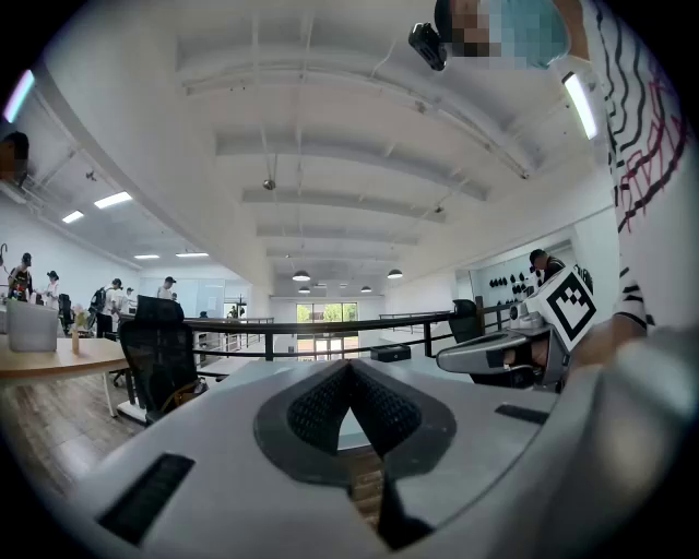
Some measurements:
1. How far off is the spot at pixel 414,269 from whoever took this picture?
The spot at pixel 414,269 sits about 6.12 m away.
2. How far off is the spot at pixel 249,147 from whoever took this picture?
The spot at pixel 249,147 sits about 2.00 m away.
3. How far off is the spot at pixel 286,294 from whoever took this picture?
The spot at pixel 286,294 sits about 5.94 m away.
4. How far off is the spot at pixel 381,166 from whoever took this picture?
The spot at pixel 381,166 sits about 2.63 m away.
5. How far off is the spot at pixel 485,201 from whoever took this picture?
The spot at pixel 485,201 sits about 3.43 m away.
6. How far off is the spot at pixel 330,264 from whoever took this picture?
The spot at pixel 330,264 sits about 6.38 m away.
